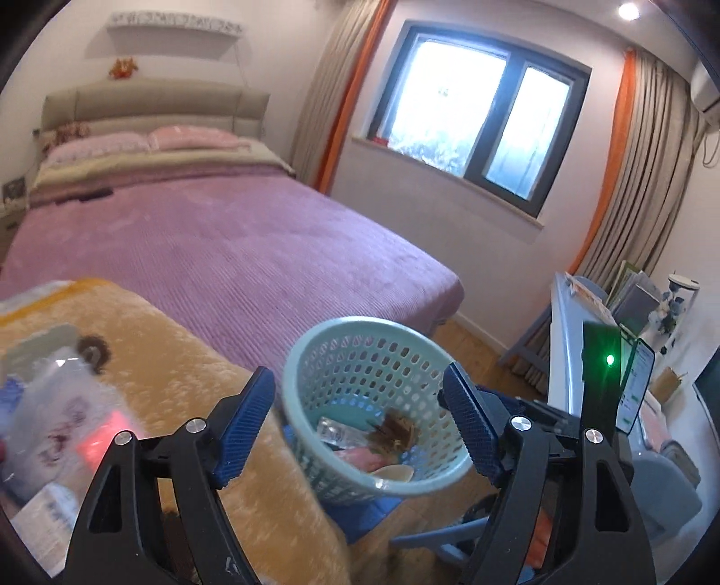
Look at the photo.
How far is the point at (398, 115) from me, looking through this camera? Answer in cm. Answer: 190.7 cm
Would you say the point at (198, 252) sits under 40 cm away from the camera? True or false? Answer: false
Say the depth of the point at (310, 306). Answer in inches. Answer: 26.3 in
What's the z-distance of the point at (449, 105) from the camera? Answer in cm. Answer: 161.8 cm
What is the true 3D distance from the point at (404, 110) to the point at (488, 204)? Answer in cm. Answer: 106.3 cm
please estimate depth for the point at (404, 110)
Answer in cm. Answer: 185.0 cm
